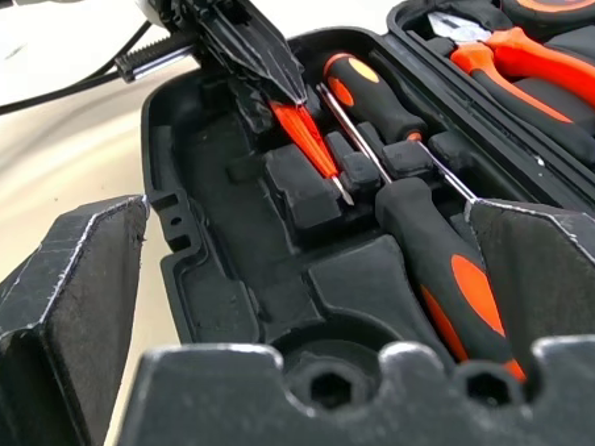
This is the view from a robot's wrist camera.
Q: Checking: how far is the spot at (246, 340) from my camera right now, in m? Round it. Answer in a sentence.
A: The spot at (246, 340) has a depth from the camera of 0.18 m.
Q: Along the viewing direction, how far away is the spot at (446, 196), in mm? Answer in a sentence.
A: From where the picture was taken, the spot at (446, 196) is about 213 mm away.
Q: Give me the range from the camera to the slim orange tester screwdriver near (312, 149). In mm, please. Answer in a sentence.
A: Along the camera's viewing axis, the slim orange tester screwdriver near (312, 149) is 236 mm out.
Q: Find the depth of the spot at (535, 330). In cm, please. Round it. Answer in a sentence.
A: From where the picture was taken, the spot at (535, 330) is about 8 cm away.
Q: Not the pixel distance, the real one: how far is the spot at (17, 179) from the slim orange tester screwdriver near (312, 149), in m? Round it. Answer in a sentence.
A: The actual distance between the spot at (17, 179) and the slim orange tester screwdriver near (312, 149) is close to 0.19 m.
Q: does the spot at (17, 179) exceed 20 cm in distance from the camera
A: yes
